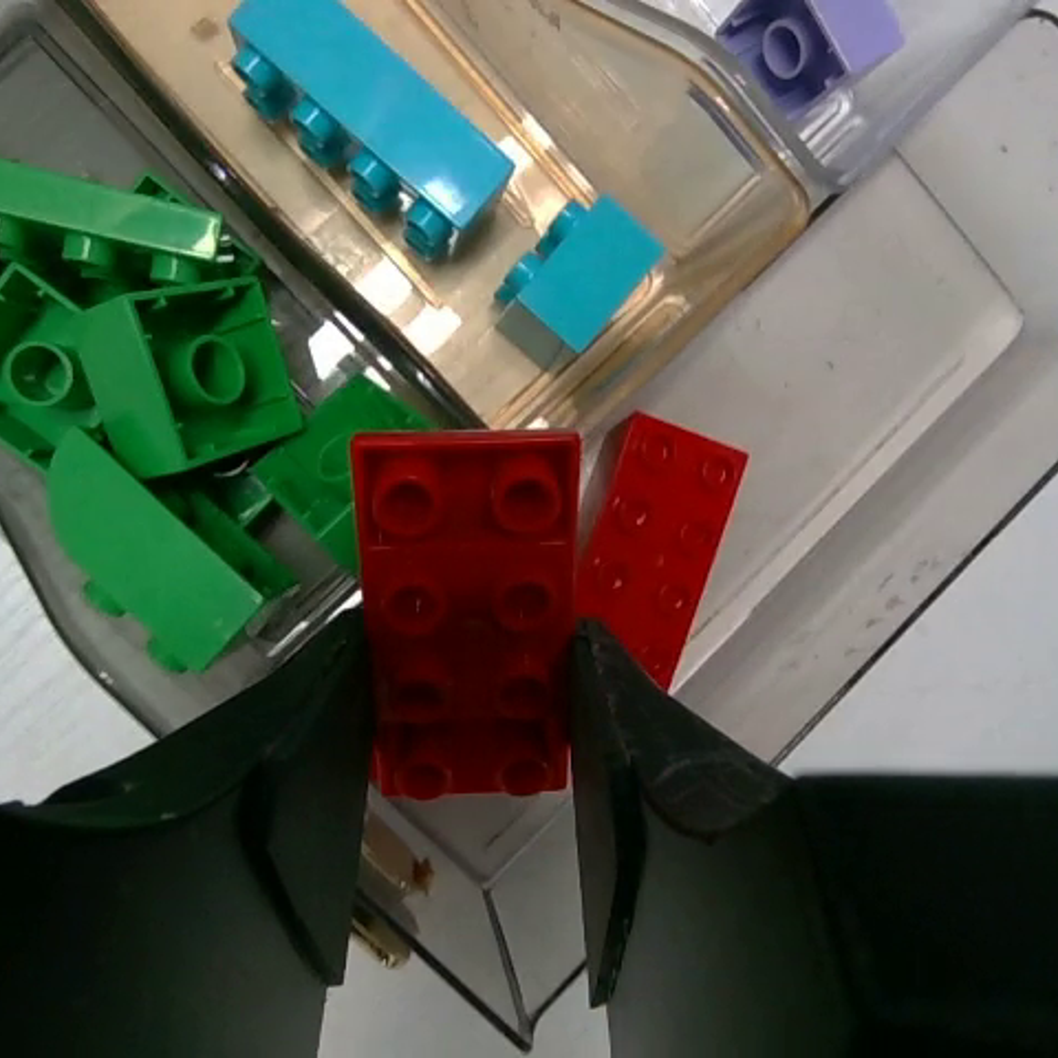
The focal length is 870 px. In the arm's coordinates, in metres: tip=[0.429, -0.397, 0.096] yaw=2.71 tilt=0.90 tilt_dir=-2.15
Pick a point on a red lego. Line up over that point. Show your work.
Red lego: at (671, 479)
Spot straight below the gripper: (474, 634)
Error right in the picture ≈ 0.055 m
Error up in the picture ≈ 0.031 m
Picture right, in the arm's axes = (cos(yaw), sin(yaw)) = (cos(2.71), sin(2.71)) = (-0.908, 0.418)
Picture up, in the arm's axes = (-sin(yaw), cos(yaw)) = (-0.418, -0.908)
Move = error right × picture right + error up × picture up = 0.055 × (-0.908, 0.418) + 0.031 × (-0.418, -0.908) = (-0.063, -0.005) m
New position = tip + move = (0.429, -0.397) + (-0.063, -0.005) = (0.366, -0.402) m
Distance to move = √((-0.063)² + (-0.005)²) = 0.063 m
Already lined up (within 0.02 m)? 0.063 ≥ 0.02, so no
